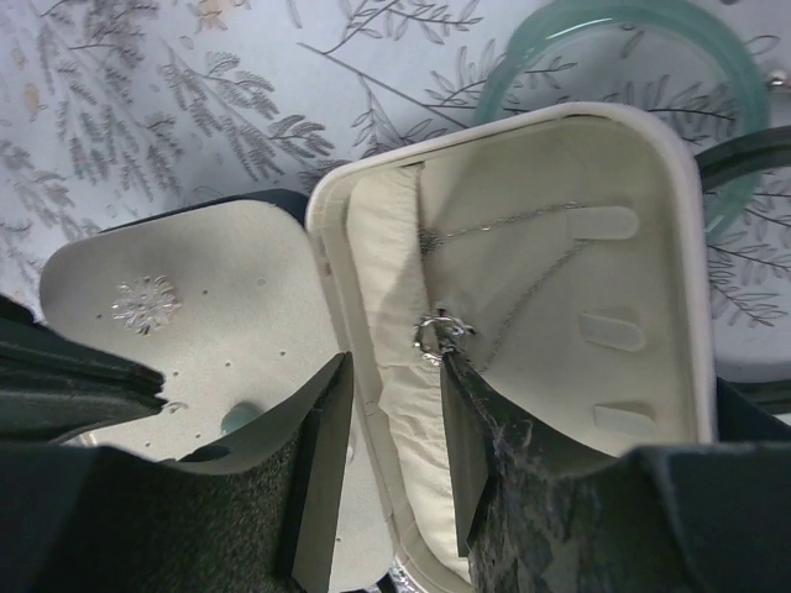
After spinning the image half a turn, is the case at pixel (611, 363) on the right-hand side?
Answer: no
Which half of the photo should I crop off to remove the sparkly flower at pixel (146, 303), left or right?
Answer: left
